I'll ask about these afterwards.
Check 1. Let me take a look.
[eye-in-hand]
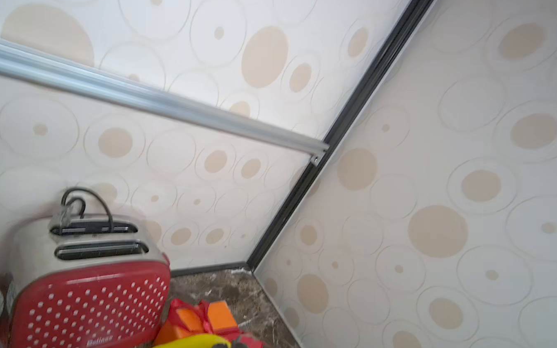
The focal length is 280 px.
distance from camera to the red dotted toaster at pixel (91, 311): 38.0 cm
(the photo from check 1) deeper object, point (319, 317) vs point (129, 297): Point (319, 317)
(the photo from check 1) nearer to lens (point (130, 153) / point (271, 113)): Point (130, 153)
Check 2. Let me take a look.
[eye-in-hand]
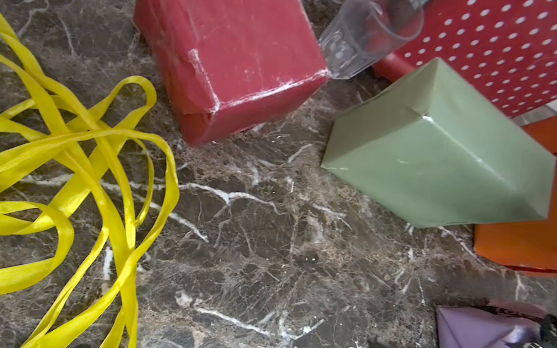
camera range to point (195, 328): 23.6 cm
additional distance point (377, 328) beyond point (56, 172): 13.3 cm
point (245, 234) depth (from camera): 28.3 cm
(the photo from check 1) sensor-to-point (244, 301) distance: 76.6 cm
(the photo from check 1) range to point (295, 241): 87.5 cm
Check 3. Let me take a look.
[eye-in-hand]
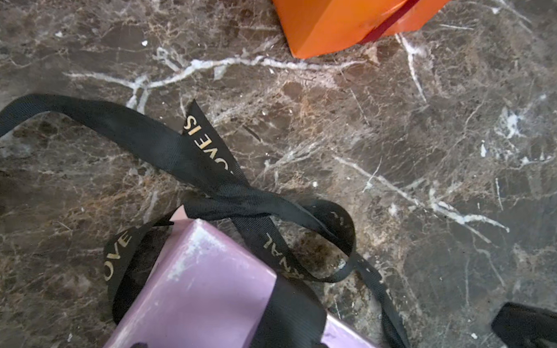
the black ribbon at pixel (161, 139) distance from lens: 17.4 cm
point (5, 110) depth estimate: 14.7 cm
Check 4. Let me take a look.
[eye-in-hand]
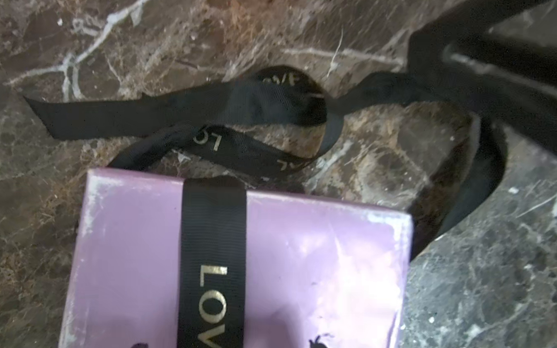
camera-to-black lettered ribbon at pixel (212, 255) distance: 10.1 cm
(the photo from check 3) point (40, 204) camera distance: 14.3 cm
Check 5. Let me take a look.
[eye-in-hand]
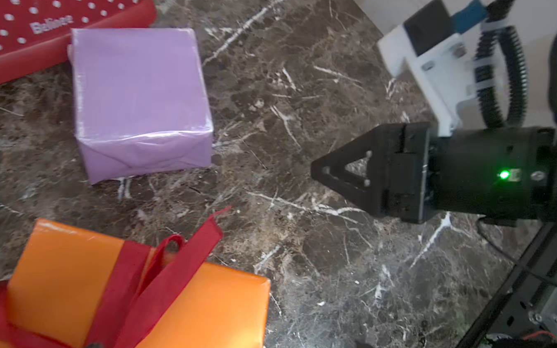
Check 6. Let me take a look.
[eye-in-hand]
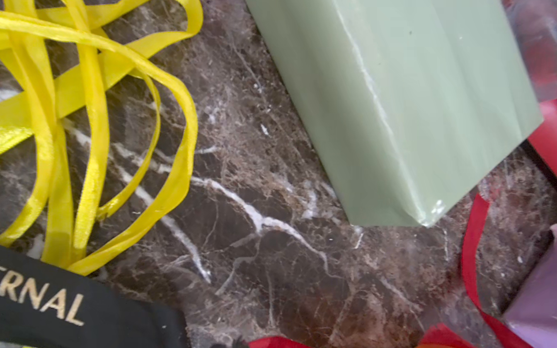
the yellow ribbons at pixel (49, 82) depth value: 11.8 cm
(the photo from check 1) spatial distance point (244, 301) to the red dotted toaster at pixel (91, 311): 45.5 cm
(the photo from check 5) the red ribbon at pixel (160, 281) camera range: 17.1 cm
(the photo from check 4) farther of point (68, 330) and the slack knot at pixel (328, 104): The slack knot at pixel (328, 104)
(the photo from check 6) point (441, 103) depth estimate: 17.5 cm
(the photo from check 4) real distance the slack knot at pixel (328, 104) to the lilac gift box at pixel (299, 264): 12.0 cm
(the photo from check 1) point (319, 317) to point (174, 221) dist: 48.5 cm
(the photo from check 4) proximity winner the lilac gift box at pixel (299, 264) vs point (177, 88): The lilac gift box at pixel (299, 264)
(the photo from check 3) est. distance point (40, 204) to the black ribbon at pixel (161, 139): 8.2 cm
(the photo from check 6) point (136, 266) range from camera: 13.6 cm
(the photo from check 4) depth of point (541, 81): 13.6 cm
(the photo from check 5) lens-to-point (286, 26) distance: 50.1 cm
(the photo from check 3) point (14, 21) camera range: 16.2 cm
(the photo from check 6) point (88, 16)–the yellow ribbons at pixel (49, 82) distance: 4.0 cm
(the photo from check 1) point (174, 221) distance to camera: 65.0 cm
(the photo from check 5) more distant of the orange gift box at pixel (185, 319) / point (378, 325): Point (378, 325)
